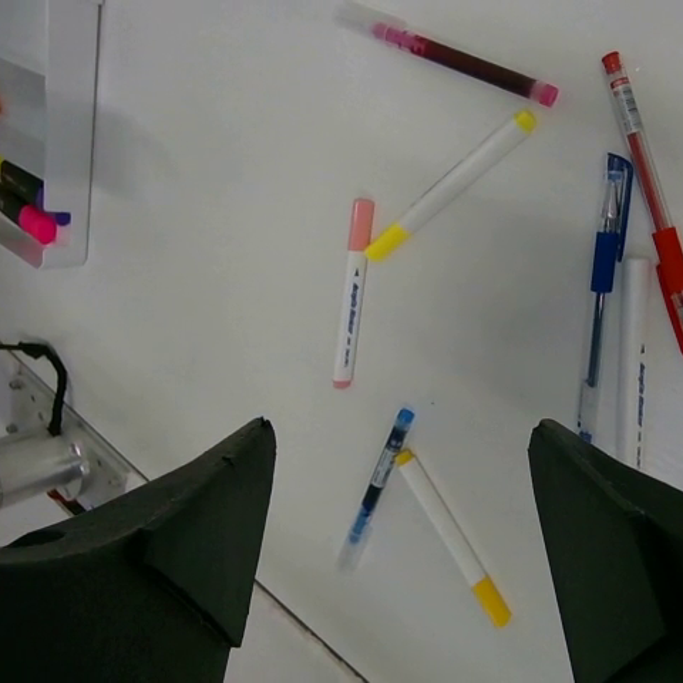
Query: how far till the fingertips are even with the yellow-capped pen @ (518,127)
Give it in inches.
Result: 7.2 inches.
Query: how far till the fingertips are even with the blue pen @ (356,539)
Give it in inches.
Result: 3.0 inches.
Query: I need to center on the yellow-capped pen @ (518,127). Shift left or right?
Result: Right.
Query: Where does the blue pen @ (356,539) sit, left or right, with respect to the gripper?
Result: Left.
